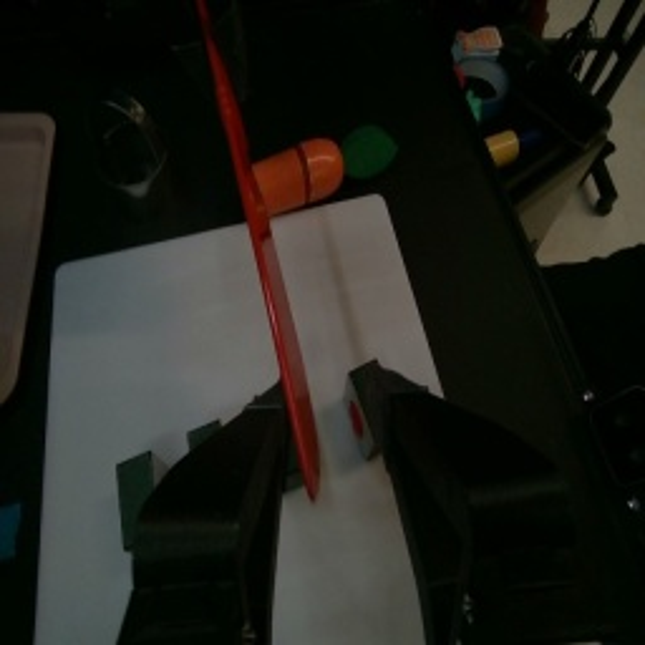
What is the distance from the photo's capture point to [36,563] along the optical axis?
20.8cm

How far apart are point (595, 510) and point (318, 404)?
167 mm

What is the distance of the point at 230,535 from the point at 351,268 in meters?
0.213

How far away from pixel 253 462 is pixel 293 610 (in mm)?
145

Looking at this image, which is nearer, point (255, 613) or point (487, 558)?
point (487, 558)

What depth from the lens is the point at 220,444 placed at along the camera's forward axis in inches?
3.64

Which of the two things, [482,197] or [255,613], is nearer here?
[255,613]

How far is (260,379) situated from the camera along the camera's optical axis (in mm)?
243

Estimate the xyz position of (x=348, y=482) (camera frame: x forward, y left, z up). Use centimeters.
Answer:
(22.3, -1.4, -6.8)

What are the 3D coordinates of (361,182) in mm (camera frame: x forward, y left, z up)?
(306, -29, 83)

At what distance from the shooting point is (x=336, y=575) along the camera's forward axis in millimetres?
207

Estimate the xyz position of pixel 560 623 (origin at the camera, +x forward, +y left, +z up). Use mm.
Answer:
(63, -39, -37)

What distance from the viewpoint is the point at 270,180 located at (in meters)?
0.267

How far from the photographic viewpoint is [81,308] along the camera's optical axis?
0.256 meters

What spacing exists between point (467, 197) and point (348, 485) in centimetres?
19.1

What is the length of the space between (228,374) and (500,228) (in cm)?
21.3

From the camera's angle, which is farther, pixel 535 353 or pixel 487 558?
pixel 535 353

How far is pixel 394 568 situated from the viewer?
21.1 centimetres

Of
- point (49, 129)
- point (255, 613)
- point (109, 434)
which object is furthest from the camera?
point (49, 129)

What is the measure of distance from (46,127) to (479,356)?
0.362m

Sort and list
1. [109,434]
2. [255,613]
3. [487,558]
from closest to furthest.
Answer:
[487,558] → [255,613] → [109,434]

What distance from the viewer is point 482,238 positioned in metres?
0.288

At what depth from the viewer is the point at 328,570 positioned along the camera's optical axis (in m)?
0.208
